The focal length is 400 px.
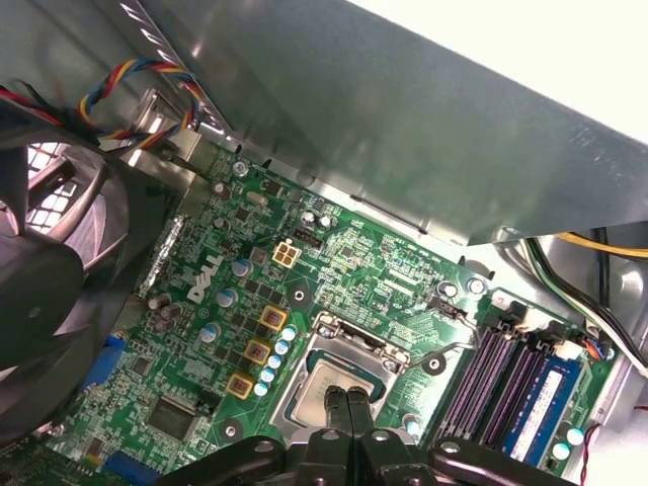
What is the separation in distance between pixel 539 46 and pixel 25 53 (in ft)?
0.406

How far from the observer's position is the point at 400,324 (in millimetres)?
201

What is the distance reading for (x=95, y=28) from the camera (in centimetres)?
12.2

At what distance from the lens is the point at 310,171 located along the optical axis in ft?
0.665

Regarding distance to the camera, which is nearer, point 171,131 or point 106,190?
point 106,190

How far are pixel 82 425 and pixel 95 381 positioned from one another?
0.027 meters

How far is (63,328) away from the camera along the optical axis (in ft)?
0.457

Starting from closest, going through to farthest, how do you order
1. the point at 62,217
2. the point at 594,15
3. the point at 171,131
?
the point at 594,15 → the point at 62,217 → the point at 171,131

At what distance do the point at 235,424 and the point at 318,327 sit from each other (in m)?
0.064

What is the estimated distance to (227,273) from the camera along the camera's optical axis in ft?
0.665

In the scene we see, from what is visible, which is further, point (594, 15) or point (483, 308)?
point (483, 308)

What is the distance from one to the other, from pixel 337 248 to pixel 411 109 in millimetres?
119

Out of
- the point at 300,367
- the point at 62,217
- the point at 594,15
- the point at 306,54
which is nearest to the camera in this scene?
the point at 594,15

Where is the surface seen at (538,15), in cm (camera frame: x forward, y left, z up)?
(6.2, -3.4, 3.7)

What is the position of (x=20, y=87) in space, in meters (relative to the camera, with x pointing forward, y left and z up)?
(0.109, 0.084, 0.044)

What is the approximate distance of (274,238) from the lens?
20.3 centimetres

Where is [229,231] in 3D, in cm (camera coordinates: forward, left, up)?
(20.4, 4.8, 0.9)

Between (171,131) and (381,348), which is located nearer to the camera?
(171,131)

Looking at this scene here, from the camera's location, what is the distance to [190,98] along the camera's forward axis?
0.495 feet

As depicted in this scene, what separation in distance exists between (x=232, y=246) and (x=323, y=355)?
0.071 meters

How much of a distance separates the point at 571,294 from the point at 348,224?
0.116 metres

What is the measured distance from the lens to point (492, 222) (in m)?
0.138

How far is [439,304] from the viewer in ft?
0.656
